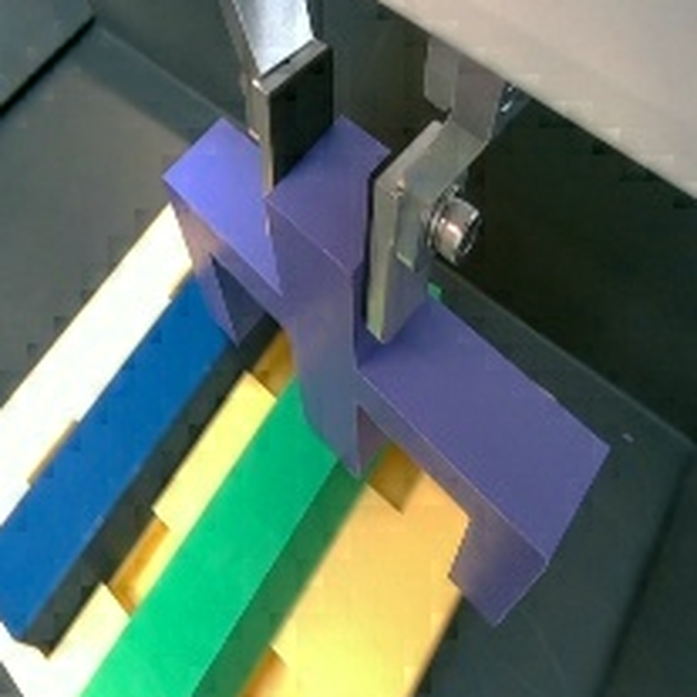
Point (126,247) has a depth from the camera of 38 centimeters.
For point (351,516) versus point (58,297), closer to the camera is point (351,516).
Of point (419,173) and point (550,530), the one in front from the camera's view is point (419,173).
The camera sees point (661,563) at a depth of 27 centimeters.
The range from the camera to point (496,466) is 15 centimeters.
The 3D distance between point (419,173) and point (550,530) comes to 8 centimeters.
